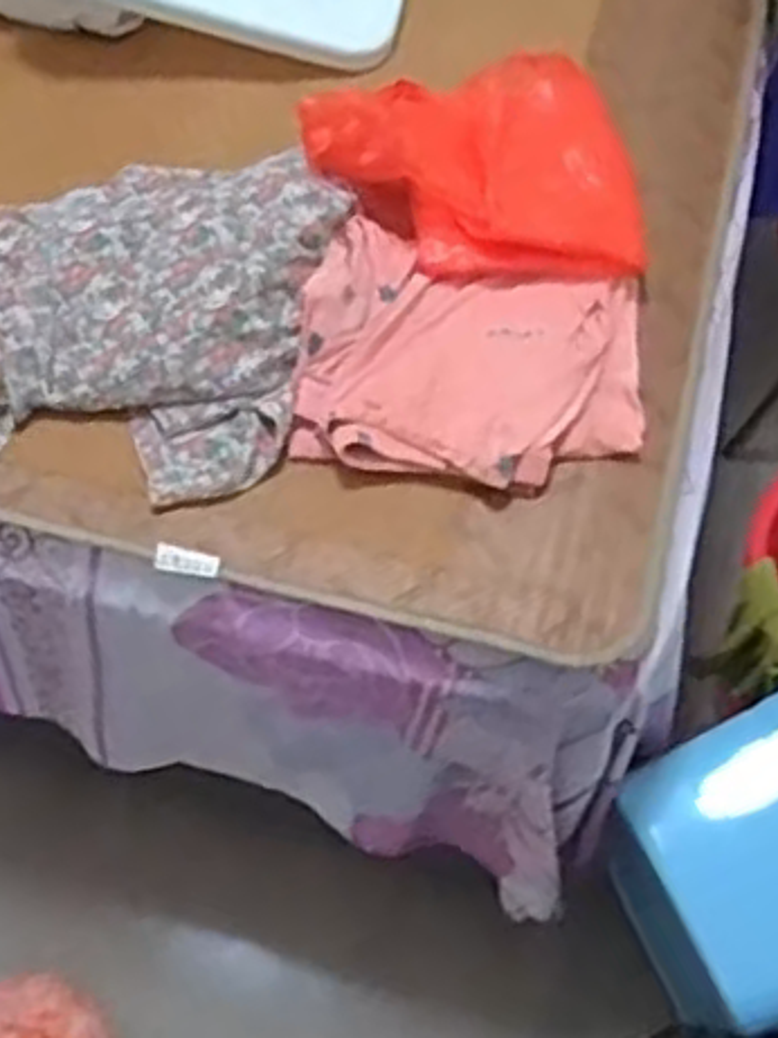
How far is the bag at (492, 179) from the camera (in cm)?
107.0
